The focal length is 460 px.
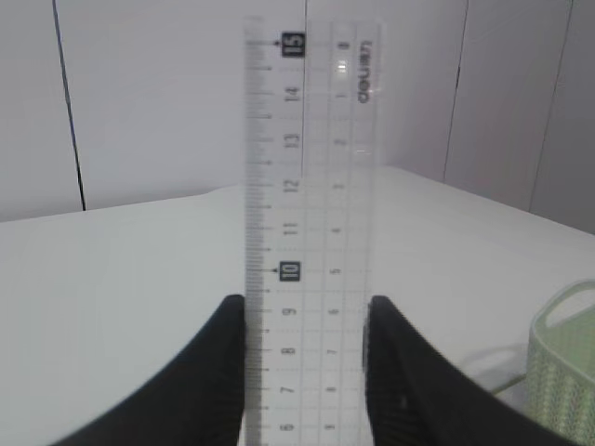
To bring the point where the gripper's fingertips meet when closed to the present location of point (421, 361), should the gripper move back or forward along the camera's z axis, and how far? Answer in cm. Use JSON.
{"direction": "back", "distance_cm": 3.5}

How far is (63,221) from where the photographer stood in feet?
2.16

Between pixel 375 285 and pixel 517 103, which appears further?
pixel 517 103

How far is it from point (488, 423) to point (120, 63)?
731mm

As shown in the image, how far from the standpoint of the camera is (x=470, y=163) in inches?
45.10

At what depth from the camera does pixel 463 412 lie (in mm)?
70

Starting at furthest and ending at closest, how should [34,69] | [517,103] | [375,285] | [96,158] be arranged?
[517,103] > [96,158] > [34,69] > [375,285]

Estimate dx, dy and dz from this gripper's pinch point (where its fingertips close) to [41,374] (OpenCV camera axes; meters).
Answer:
(-0.204, 0.100, 0.242)

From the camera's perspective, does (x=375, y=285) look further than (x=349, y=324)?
Yes

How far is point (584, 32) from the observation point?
1115 mm

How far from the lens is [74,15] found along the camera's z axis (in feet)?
2.10

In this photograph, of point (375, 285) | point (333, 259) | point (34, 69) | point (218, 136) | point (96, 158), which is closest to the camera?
point (333, 259)

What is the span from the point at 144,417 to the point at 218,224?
0.60m

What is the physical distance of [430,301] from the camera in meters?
0.48

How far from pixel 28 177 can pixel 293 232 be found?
69.5 centimetres

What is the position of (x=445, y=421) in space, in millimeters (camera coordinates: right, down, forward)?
(21, 31, 67)

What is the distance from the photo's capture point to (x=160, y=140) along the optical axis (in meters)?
0.76

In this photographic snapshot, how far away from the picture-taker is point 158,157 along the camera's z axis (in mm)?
762

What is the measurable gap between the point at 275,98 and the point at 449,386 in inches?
2.75

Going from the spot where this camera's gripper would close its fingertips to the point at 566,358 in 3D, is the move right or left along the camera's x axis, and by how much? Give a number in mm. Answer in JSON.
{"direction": "right", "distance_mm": 186}

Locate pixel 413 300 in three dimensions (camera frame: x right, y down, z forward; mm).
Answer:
(121, 98, 482)

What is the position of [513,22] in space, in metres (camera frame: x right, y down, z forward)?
(0.493, -0.422, 1.056)

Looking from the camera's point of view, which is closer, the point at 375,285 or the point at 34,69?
the point at 375,285

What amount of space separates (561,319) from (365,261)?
1.403 ft

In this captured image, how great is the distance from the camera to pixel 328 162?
109 millimetres

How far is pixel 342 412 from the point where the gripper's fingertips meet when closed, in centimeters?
2.4
